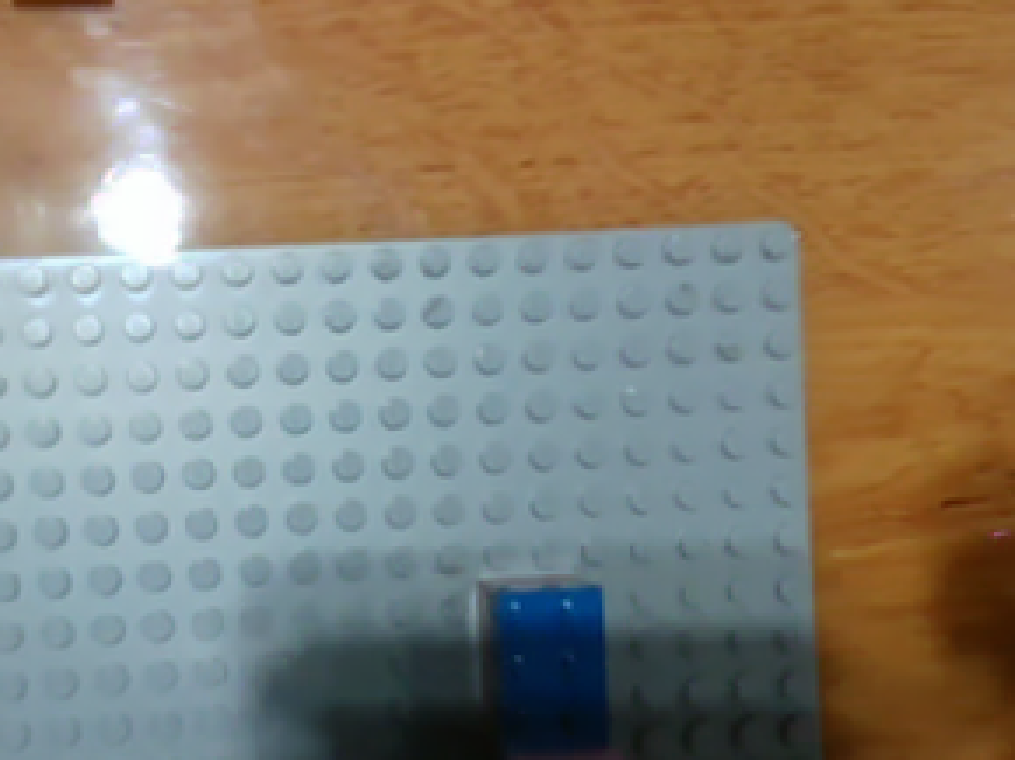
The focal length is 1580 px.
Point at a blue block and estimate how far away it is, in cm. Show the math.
Location: (554, 702)
Edges: (499, 673), (603, 667)
Span in the image = √((603 - 499)² + (673 - 667)²) = 104 px
Physical span ≈ 1.5 cm
Distance from the camera = focal length · physical span / span in the image = 1580 · 1.5 / 104 = 22.8 cm
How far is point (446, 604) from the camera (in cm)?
25.6
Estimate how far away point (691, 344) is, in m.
0.258
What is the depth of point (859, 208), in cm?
26.1
